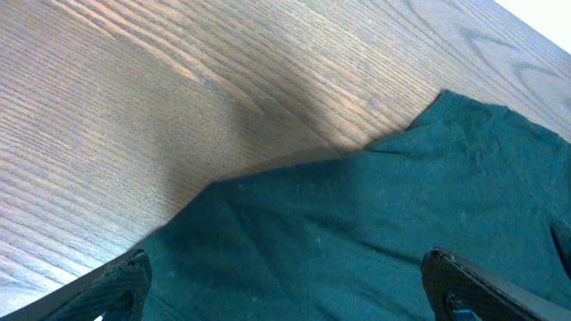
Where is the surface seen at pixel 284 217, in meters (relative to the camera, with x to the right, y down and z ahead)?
(-0.003, 0.047, 0.245)

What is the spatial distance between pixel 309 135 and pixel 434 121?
6.25 inches

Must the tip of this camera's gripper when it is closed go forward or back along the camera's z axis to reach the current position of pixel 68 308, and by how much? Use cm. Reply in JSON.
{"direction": "back", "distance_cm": 3.6}

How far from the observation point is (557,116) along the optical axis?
409mm

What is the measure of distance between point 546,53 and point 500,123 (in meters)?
0.191

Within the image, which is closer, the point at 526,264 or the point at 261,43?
the point at 261,43

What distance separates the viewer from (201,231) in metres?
0.222

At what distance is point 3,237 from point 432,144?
1.224 feet

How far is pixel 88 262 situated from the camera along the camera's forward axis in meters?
0.194

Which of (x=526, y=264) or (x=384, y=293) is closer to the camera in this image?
(x=384, y=293)

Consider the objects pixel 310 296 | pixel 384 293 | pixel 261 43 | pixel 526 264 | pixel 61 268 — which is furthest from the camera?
pixel 526 264

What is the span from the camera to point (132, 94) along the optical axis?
23.1 cm

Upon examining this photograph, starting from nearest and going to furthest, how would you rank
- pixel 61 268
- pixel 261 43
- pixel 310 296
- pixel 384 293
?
pixel 61 268
pixel 310 296
pixel 384 293
pixel 261 43

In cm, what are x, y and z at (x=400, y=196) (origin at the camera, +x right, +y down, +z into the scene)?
(11.2, 3.5, 28.8)

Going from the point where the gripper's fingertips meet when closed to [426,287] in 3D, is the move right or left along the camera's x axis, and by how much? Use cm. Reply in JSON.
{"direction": "right", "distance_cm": 4.7}

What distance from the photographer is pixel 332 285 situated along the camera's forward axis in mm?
243

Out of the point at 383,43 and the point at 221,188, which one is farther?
the point at 383,43

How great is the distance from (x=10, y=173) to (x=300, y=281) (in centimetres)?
22.0

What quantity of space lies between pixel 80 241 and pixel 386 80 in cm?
31.7

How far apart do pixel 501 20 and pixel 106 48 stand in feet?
1.706

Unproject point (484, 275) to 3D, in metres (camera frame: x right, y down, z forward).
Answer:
(0.051, 0.030, 0.074)

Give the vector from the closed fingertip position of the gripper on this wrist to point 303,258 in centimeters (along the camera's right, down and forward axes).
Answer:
(1.4, 4.7, 14.6)

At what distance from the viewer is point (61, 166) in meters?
0.203

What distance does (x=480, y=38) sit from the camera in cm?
39.9

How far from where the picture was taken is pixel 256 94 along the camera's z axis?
266mm

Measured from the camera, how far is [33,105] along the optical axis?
207mm

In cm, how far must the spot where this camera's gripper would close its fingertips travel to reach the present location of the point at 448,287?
4.9
